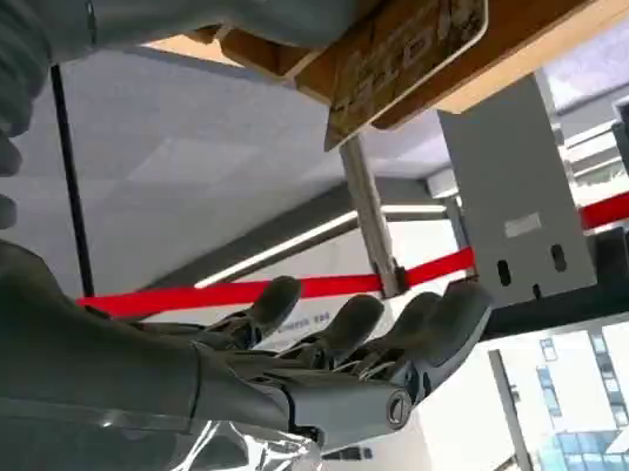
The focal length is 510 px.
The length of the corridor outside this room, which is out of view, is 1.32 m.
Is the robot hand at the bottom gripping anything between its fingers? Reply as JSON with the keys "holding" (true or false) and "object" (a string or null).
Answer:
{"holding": false, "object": null}
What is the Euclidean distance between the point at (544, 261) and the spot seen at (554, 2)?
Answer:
84.4 centimeters.
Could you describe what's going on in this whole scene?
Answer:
A dark grey robot hand reaches across the lower part of an indoor view, with another smooth grey robotic part at the upper left. A wooden structure with a lettered board is at the top, and a bright red band stretches across the middle. Behind them are a large grey surface, a grey metal-looking panel, and a bright area at the lower right with a building visible.
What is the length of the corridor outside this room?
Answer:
1.32 m
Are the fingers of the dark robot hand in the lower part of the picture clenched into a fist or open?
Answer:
Open, not clenched
